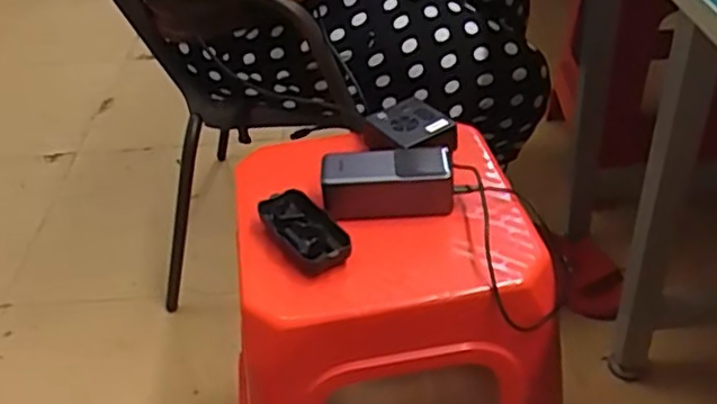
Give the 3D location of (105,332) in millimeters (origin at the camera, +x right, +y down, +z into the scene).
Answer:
(-473, 243, 1348)

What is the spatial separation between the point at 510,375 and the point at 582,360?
1.694 ft

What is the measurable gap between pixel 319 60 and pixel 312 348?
1.645 feet

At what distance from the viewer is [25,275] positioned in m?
1.504

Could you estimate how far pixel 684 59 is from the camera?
80.0cm

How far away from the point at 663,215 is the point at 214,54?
65.9 centimetres

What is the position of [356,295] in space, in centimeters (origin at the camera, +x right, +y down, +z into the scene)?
(-0.2, 8.4, 66.3)

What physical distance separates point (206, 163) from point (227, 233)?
20.0 cm

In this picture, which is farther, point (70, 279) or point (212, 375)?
point (70, 279)

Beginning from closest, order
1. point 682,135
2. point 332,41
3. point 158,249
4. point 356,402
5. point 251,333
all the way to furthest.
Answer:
point 251,333
point 682,135
point 332,41
point 356,402
point 158,249

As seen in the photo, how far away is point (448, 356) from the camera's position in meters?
0.681

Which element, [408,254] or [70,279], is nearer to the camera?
[408,254]

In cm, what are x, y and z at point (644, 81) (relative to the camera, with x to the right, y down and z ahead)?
(51.0, -21.6, 130.3)

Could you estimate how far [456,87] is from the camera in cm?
102.2

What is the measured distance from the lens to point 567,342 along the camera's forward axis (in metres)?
1.183

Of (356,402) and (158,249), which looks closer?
(356,402)

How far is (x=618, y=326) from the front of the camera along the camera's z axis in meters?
1.194

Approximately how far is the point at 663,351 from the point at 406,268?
67.9 centimetres

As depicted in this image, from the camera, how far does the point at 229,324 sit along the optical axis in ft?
4.053

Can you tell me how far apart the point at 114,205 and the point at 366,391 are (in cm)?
79.3

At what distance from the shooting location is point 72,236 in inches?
61.27

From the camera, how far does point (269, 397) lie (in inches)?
27.29

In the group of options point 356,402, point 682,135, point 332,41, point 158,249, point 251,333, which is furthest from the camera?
point 158,249
